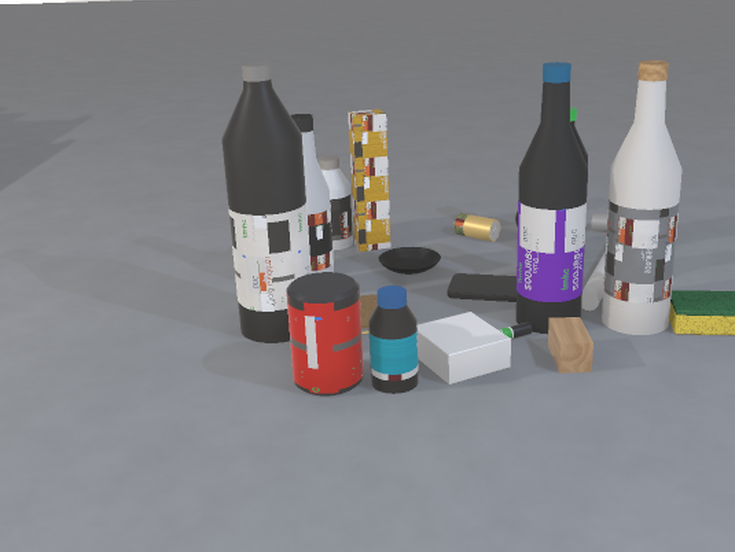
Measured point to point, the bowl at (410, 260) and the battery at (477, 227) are 12.8 centimeters apart.
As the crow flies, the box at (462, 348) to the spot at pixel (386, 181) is 40.8 centimeters.
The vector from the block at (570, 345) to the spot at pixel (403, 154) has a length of 94.4 centimeters.
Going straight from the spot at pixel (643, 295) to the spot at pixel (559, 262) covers 10.2 centimeters.
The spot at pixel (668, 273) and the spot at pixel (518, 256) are 16.7 centimeters apart.
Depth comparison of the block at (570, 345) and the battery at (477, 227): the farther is the battery.
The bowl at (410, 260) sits 126.2 centimeters from the camera.
